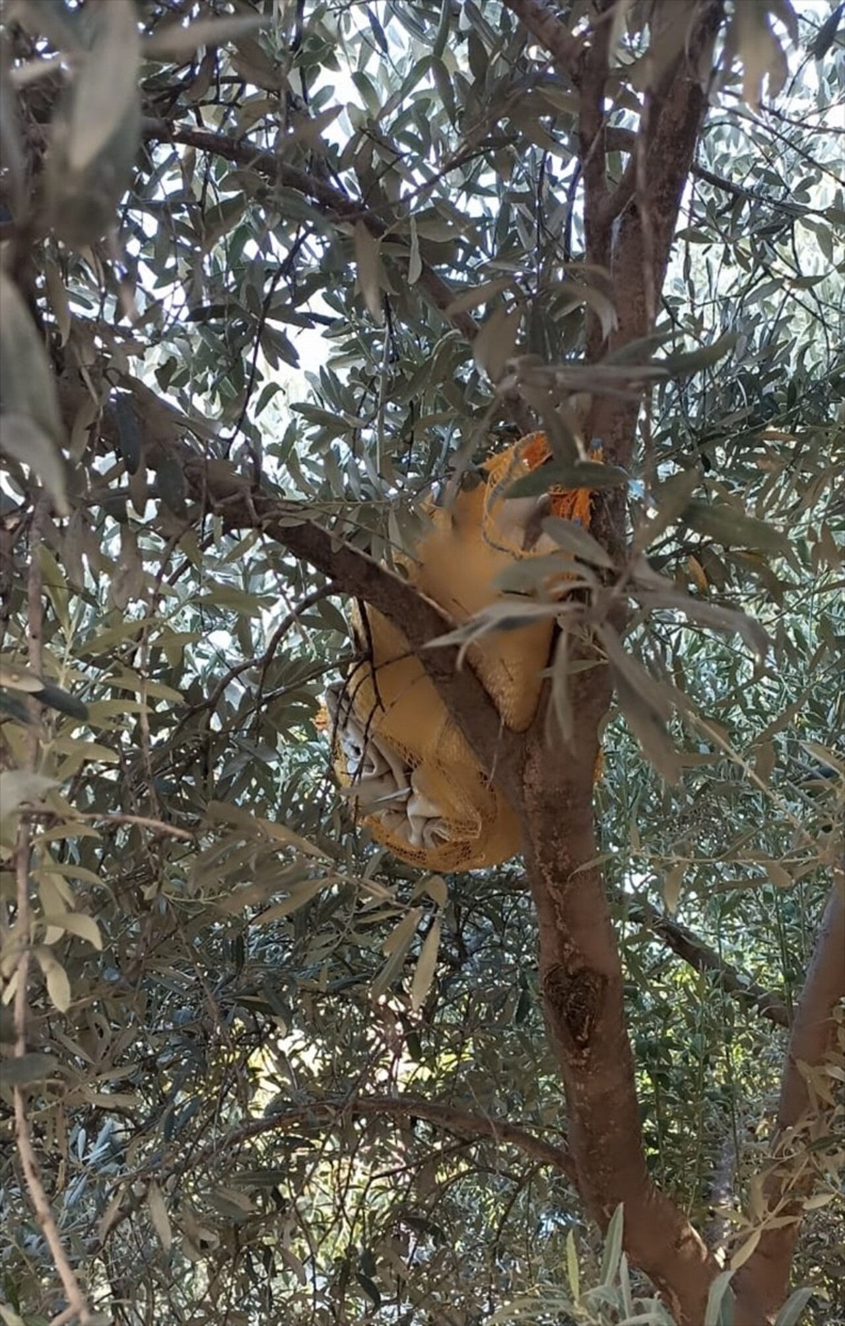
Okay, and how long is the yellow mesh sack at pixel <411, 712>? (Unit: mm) Best guess, 476 millimetres.
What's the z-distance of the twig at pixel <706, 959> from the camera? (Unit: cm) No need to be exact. Roughly 261 centimetres.
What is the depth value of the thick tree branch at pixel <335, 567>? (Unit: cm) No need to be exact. The thick tree branch at pixel <335, 567> sits about 175 centimetres away.
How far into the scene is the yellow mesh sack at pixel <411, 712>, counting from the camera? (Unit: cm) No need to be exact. Maybe 195 centimetres.
